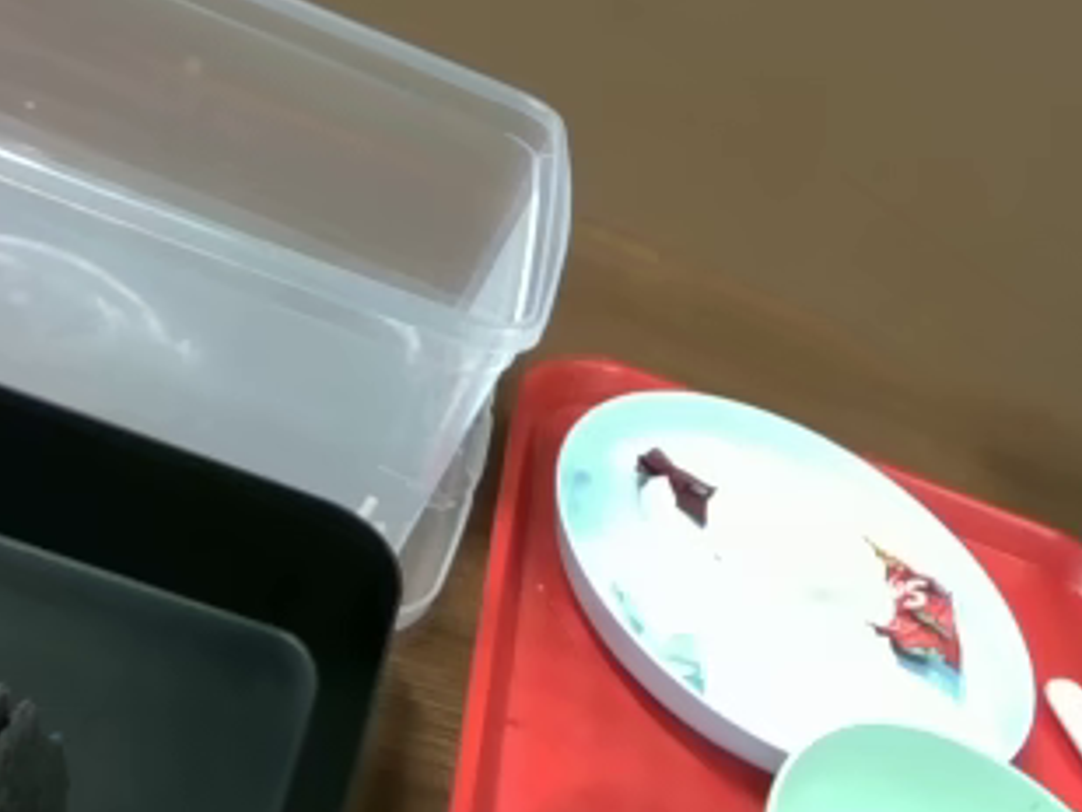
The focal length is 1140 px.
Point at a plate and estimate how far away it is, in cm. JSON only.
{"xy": [793, 603], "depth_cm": 39.4}
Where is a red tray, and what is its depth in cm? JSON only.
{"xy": [607, 810], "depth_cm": 30.4}
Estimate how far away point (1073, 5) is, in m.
0.572
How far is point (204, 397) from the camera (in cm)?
31.2
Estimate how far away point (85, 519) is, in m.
0.294
